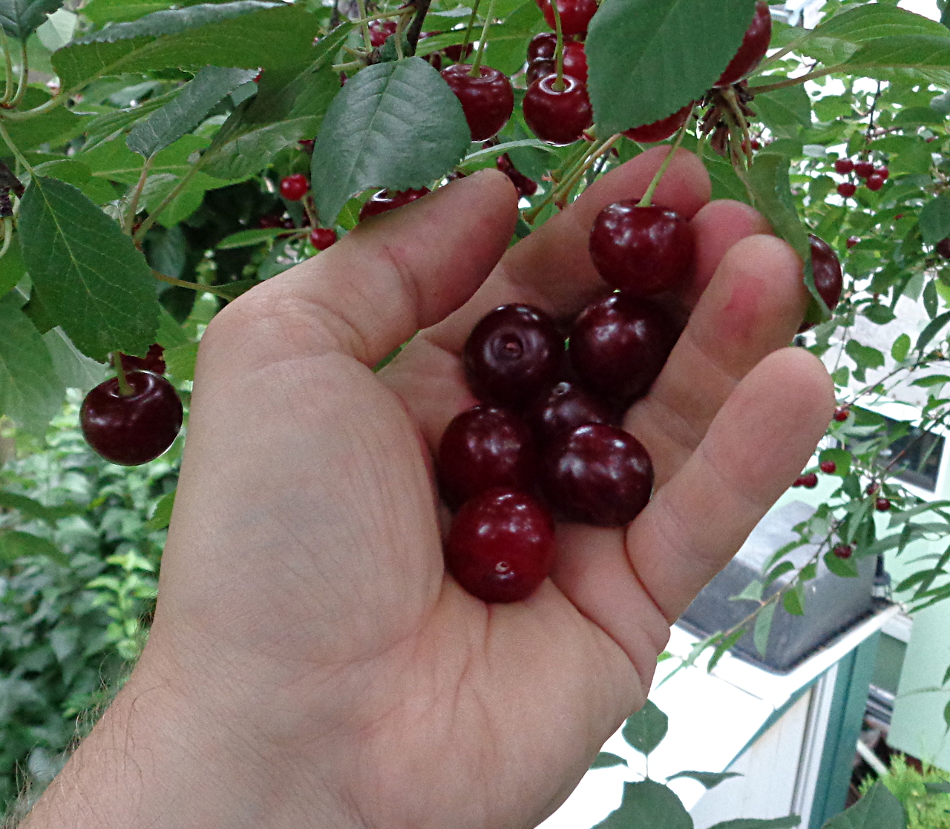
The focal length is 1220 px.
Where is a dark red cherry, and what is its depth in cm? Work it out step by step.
Pixel: (501, 546)
Edges: (480, 598), (522, 492)
Size in pixels = sqrt((522 - 480)**2 + (598 - 492)**2) = 114 px
Actual size ~ 2.3 cm
Depth = focal length * actual size / size in pixels = 1220 * 2.3 / 114 = 24.6 cm
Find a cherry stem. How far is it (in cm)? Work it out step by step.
Pixel: (663, 167)
Edges: (642, 206), (689, 119)
Size in pixels = sqrt((689 - 642)**2 + (206 - 119)**2) = 99 px
Actual size ~ 1.9 cm
Depth = focal length * actual size / size in pixels = 1220 * 1.9 / 99 = 23.4 cm
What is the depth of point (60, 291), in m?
0.203
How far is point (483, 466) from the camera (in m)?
0.250
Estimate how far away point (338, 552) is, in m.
0.225
